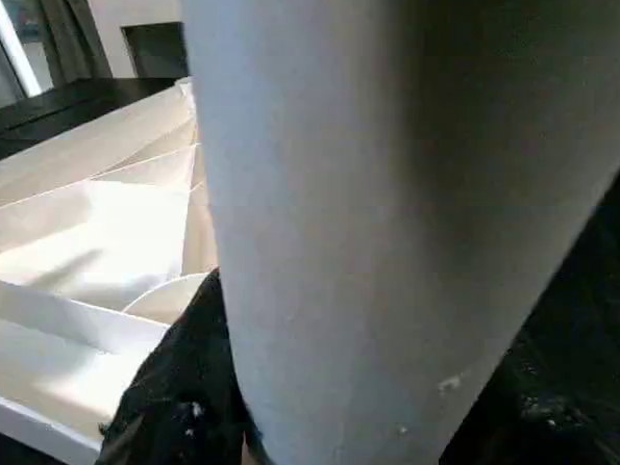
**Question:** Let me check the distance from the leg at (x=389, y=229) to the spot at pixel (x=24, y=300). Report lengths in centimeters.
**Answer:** approximately 26.0cm

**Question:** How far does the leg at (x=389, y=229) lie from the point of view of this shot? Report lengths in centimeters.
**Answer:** approximately 4.4cm

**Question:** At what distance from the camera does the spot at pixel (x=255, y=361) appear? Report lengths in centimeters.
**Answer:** approximately 6.7cm

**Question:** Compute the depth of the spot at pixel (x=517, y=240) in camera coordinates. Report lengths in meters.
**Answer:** approximately 0.047m

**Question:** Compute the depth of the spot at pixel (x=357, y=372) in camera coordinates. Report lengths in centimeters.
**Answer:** approximately 5.7cm

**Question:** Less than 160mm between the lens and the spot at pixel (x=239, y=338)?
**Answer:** yep

